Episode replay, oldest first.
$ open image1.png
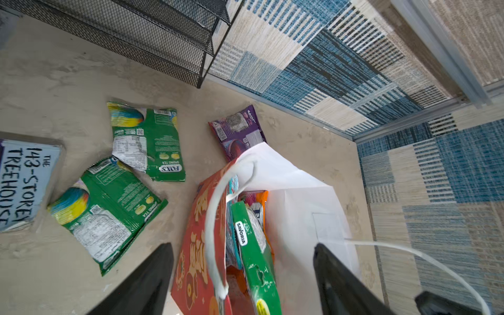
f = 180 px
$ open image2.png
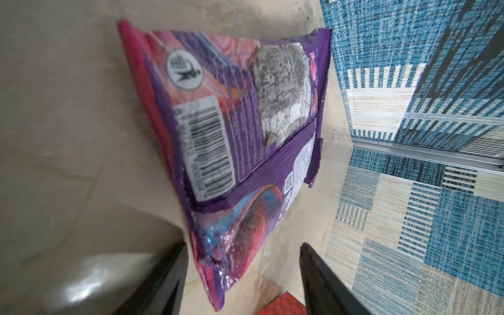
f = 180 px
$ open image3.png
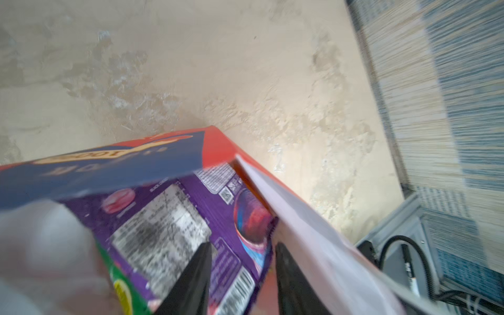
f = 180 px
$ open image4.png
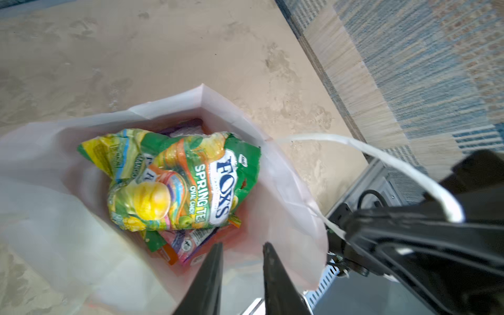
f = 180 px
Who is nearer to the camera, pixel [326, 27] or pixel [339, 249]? pixel [339, 249]
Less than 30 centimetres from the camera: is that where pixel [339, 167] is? No.
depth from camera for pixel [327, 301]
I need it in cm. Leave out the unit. 44.8
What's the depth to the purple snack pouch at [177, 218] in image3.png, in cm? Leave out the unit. 12.4
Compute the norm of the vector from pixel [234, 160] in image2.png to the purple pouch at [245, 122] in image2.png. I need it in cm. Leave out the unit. 1.6
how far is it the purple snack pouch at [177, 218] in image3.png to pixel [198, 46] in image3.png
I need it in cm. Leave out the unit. 29.7
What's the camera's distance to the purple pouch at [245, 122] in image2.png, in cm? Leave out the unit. 7.4
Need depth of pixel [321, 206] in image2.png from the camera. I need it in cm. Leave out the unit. 38.8
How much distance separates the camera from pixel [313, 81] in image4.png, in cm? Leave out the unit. 54.1
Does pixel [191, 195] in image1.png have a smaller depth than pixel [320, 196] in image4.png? Yes.
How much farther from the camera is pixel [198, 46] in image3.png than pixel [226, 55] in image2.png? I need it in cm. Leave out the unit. 25.2
